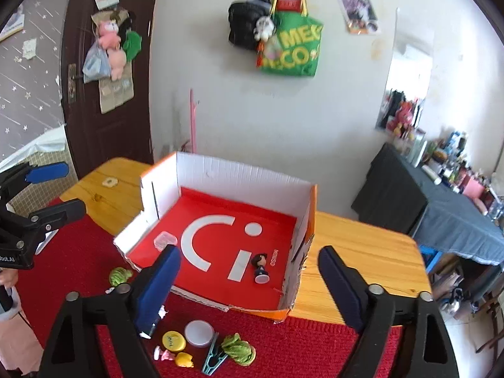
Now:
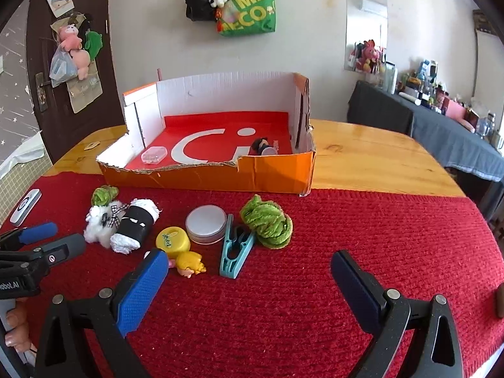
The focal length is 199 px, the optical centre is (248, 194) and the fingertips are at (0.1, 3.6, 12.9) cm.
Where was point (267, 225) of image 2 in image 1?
[237, 357]
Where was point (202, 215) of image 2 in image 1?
[197, 328]
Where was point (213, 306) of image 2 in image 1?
out of view
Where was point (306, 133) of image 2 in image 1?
[297, 275]
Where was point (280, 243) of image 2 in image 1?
[243, 364]
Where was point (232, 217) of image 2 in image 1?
[217, 336]
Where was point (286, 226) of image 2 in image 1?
[250, 357]
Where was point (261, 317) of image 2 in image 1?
out of view
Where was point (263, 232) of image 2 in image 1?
[233, 358]
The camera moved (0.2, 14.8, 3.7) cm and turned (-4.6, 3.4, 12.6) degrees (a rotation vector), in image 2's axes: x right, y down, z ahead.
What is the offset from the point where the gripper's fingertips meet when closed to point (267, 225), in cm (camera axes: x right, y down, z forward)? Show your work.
Same point in image 1: (237, 357)
Lens distortion: too large to triangulate
Depth by eye ~ 15.0 cm
Right of the camera = (x - centre x) * depth / focal length = (267 - 248) * 15.0 / 199 = 1.4 cm
Down from the camera = (y - centre y) * depth / focal length = (225 - 194) * 15.0 / 199 = 2.3 cm
Offset = (right, down, depth) - fingertips = (1.4, 2.3, 15.0) - (0.1, 3.6, 12.9) = (1.3, -1.3, 2.1) cm
Between the fingers? no
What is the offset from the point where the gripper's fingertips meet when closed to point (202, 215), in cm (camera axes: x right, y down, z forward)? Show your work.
Same point in image 1: (197, 328)
Lens distortion: too large to triangulate
Depth by eye ~ 18.0 cm
Right of the camera = (x - centre x) * depth / focal length = (202 - 248) * 18.0 / 199 = -4.2 cm
Down from the camera = (y - centre y) * depth / focal length = (215 - 194) * 18.0 / 199 = 1.9 cm
Offset = (right, down, depth) - fingertips = (-4.2, 1.9, 18.0) - (0.1, 3.6, 12.9) = (-4.3, -1.7, 5.1) cm
Between the fingers? no
